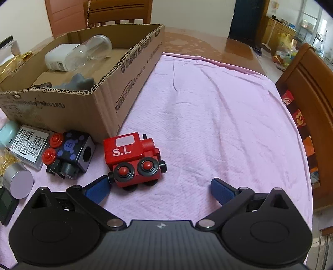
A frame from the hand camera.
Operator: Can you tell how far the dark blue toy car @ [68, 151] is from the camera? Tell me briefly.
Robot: Depth: 13.5 cm.
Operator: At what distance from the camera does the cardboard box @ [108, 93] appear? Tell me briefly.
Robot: Looks like 12.8 cm.
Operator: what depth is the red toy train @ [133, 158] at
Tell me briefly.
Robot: 13.4 cm, roughly.
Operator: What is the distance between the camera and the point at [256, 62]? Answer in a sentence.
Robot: I'd say 32.4 cm.
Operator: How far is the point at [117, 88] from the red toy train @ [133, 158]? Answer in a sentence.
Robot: It comes to 7.0 cm.
